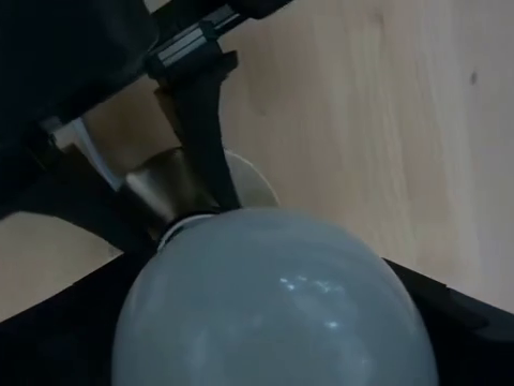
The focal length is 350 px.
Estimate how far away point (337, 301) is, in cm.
6.7
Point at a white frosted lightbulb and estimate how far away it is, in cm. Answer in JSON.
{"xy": [266, 300], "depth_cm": 6.6}
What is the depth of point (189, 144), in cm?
13.8
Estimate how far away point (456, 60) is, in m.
0.210
